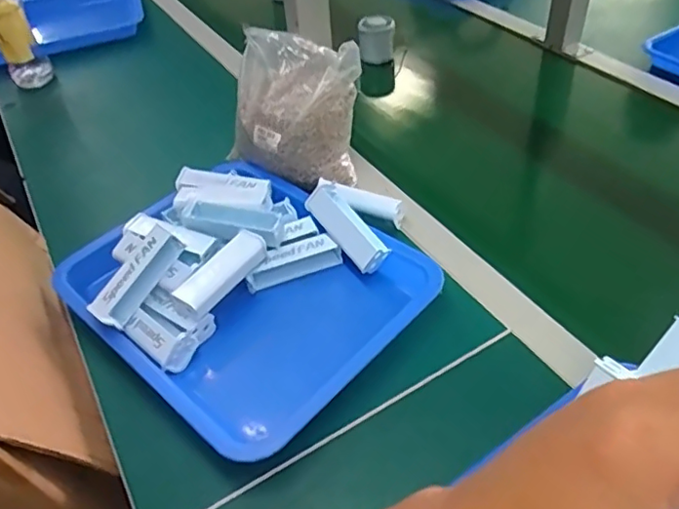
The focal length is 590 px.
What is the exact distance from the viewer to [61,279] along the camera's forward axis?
60.3 centimetres

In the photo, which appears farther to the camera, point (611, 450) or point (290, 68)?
point (290, 68)

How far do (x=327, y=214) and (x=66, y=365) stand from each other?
0.286 m

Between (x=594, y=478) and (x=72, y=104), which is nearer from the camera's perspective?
(x=594, y=478)

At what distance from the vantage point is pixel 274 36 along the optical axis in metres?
0.683

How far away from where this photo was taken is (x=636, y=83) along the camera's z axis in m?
0.910

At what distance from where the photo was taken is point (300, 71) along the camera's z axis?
0.674 m

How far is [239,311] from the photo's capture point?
1.955 feet

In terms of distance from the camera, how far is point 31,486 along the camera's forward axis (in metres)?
0.423

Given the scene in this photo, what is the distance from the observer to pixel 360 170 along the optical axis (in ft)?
2.373

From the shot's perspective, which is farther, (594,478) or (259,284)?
(259,284)

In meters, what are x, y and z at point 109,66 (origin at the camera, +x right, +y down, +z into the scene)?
(-0.396, -0.324, 1.021)

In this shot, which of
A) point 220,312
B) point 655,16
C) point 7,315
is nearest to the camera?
point 7,315

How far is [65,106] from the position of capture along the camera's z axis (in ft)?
3.084

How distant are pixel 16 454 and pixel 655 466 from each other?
40.8 centimetres

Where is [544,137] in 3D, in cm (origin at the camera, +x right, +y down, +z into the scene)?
(36.4, -20.8, 105.0)

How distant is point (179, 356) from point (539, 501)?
16.24 inches

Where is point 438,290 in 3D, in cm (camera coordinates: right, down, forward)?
(9.1, 3.3, 54.6)

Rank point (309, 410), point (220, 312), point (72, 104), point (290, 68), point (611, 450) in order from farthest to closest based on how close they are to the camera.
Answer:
point (72, 104) → point (290, 68) → point (220, 312) → point (309, 410) → point (611, 450)

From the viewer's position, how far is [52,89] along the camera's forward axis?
3.339 ft

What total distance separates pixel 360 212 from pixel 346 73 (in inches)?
6.09

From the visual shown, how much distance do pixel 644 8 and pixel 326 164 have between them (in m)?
0.779

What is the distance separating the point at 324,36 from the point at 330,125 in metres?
0.110
